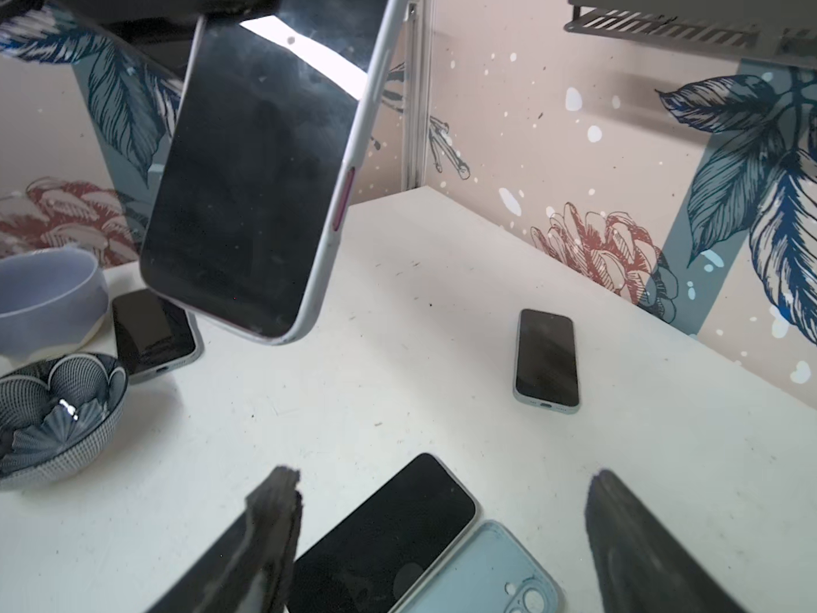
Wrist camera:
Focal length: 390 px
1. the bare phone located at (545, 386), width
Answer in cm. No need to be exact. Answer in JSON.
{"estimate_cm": 7}
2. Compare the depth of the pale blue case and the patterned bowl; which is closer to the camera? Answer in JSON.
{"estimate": "pale blue case"}
